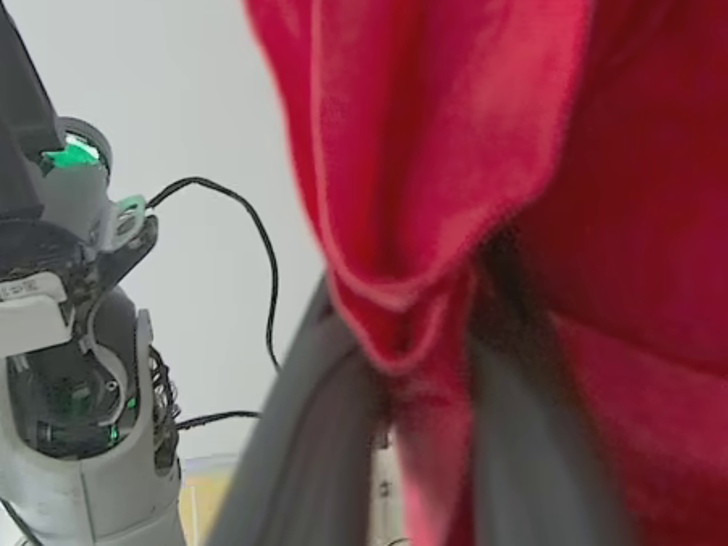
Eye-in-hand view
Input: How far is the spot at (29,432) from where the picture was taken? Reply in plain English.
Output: Looks like 33.6 cm.
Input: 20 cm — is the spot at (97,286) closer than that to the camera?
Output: no
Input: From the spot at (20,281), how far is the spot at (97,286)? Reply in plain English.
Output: Looks like 3.4 cm.
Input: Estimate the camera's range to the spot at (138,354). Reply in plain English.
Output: That's 34.2 cm.
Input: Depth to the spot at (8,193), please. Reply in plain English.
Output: That's 26.7 cm.
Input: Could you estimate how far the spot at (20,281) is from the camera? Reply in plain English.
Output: Maybe 27.9 cm.
